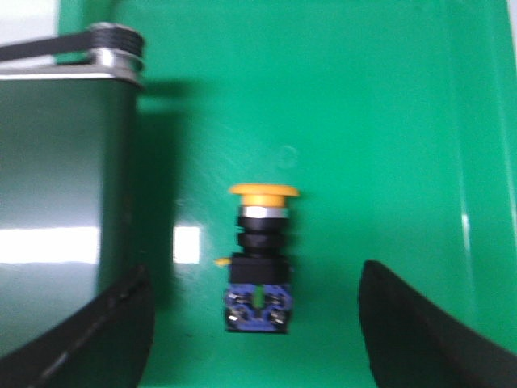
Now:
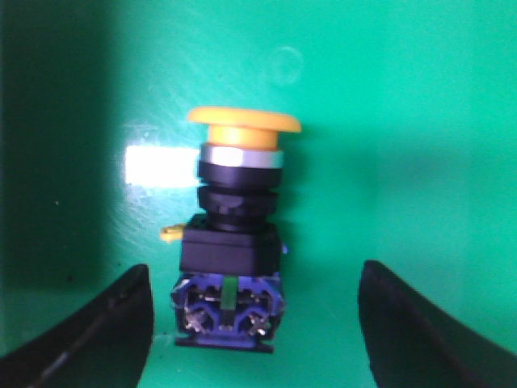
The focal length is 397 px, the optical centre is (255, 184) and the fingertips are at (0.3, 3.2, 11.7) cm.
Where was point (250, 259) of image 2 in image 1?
[271, 273]
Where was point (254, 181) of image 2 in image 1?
[272, 226]
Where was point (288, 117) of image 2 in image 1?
[291, 187]
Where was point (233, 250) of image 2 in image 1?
[260, 268]
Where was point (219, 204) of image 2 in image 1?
[251, 241]
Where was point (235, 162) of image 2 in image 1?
[260, 215]
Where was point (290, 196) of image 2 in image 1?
[293, 238]
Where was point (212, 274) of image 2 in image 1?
[247, 284]
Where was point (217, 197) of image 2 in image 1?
[250, 237]
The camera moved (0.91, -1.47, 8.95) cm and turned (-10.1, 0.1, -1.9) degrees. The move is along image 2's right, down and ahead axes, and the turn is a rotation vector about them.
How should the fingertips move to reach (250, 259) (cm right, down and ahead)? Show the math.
In image 1: (271, 273)
Lens distortion: small
Without the rotation = (271, 273) rotated by (10.1, -0.1, 1.9) degrees = (268, 202)
Shift in y = 202 − 259 = -57 px
Pixels from centre = 202 − 184 = 18 px
Depth = (focal length × move down − pixels from centre × move ahead) / shift = (397 × (-1.47) − 18 × 8.95) / (-57) = (-583.59 − 161.1) / (-57) = -744.69 / (-57) = 13.1 cm
Right of the camera = (x − centre x) × depth / focal length = (250 − 255) × 13.1 / 397 = -0.2 cm
Down from the camera = (y − centre y) × depth / focal length = (259 − 184) × 13.1 / 397 = 2.5 cm
From the fingertips = (right, down, depth) − fingertips = (-0.2, 2.5, 13.1) − (0.3, 3.2, 11.7) = (-0.5, -0.7, 1.4) cm
Between the fingers? no
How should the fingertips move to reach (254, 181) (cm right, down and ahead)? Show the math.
In image 1: (272, 226)
Lens distortion: small
Without the rotation = (272, 226) rotated by (10.1, -0.1, 1.9) degrees = (271, 156)
Shift in y = 156 − 181 = -25 px
Pixels from centre = 156 − 184 = -28 px
Depth = (focal length × move down − pixels from centre × move ahead) / shift = (397 × (-1.47) − (-28) × 8.95) / (-25) = (-583.59 − (-250.6)) / (-25) = -332.99 / (-25) = 13.3 cm
Right of the camera = (x − centre x) × depth / focal length = (254 − 255) × 13.3 / 397 = 0.0 cm
Down from the camera = (y − centre y) × depth / focal length = (181 − 184) × 13.3 / 397 = -0.1 cm
From the fingertips = (right, down, depth) − fingertips = (0.0, -0.1, 13.3) − (0.3, 3.2, 11.7) = (-0.3, -3.3, 1.6) cm
Between the fingers? no
